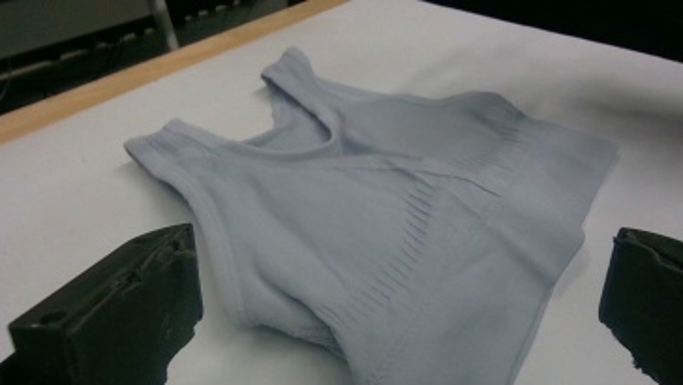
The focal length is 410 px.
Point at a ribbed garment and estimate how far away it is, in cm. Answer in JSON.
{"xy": [391, 215], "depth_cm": 24.4}
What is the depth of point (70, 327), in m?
0.055
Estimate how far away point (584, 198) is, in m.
0.305
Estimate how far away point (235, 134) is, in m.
0.367
